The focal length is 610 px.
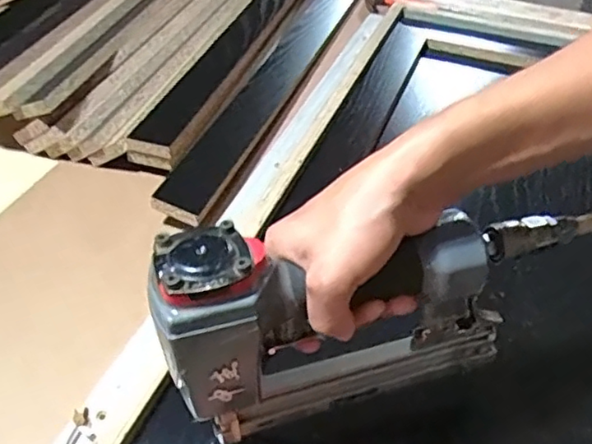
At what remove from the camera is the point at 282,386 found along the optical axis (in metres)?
0.40

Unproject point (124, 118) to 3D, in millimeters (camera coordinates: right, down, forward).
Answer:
(-197, -119, 697)

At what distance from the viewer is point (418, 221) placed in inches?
13.46

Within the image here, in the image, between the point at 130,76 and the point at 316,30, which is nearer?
the point at 130,76

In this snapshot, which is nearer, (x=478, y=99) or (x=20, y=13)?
(x=478, y=99)

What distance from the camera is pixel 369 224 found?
31.3cm

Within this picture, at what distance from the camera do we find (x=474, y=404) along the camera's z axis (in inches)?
19.19

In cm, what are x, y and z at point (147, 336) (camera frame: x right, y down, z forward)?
(-12.1, 9.4, 49.6)

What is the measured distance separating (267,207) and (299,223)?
0.807ft

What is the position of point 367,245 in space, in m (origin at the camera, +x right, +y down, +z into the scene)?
(0.037, 0.012, 0.315)

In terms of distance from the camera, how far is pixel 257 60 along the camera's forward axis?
2.688 ft

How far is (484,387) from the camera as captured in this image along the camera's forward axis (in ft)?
1.62

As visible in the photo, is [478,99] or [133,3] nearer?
[478,99]

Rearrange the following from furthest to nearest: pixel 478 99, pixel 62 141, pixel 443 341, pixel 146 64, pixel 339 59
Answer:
1. pixel 339 59
2. pixel 146 64
3. pixel 62 141
4. pixel 443 341
5. pixel 478 99

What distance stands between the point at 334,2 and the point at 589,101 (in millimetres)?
737

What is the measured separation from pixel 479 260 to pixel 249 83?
504mm

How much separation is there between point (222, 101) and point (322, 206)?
1.428 ft

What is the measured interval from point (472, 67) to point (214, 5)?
381 millimetres

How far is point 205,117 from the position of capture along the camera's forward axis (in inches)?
27.92

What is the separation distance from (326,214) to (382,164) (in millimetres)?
41

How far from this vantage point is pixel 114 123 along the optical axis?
69.4cm

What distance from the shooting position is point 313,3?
0.97 meters

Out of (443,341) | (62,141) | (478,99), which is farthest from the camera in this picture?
(62,141)
